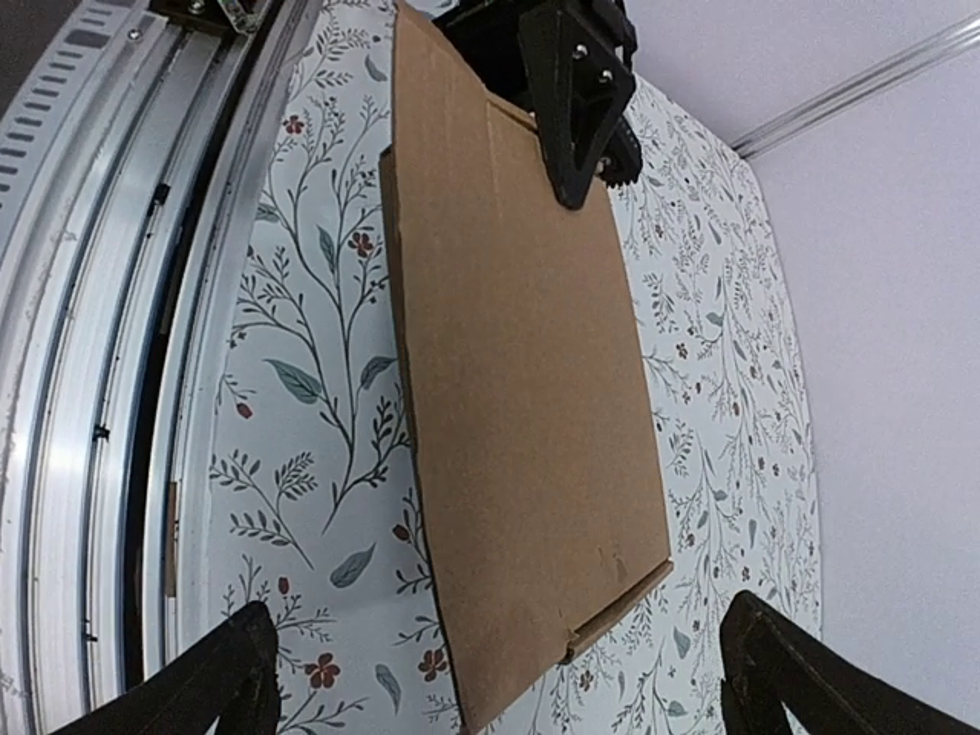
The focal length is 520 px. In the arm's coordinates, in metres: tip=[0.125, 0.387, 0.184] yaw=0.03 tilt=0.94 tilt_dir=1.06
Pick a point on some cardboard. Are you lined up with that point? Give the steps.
Cardboard: pixel (539, 467)
Where the gripper would land if it went straight down: (465, 625)
Gap right in the picture ≈ 0.031 m
Gap up in the picture ≈ 0.038 m
Picture right, in the arm's axes = (cos(yaw), sin(yaw)) = (cos(0.03), sin(0.03)) = (1.000, 0.030)
Picture up, in the arm's axes = (-sin(yaw), cos(yaw)) = (-0.030, 1.000)
Move = gap right × picture right + gap up × picture up = 0.031 × (1.000, 0.030) + 0.038 × (-0.030, 1.000) = (0.030, 0.039) m
Target = tip + move = (0.125, 0.387) + (0.030, 0.039) = (0.155, 0.426) m
Distance to move = √(0.030² + 0.039²) = 0.049 m
Lined up (within 0.02 m)? 0.049 ≥ 0.02, so no
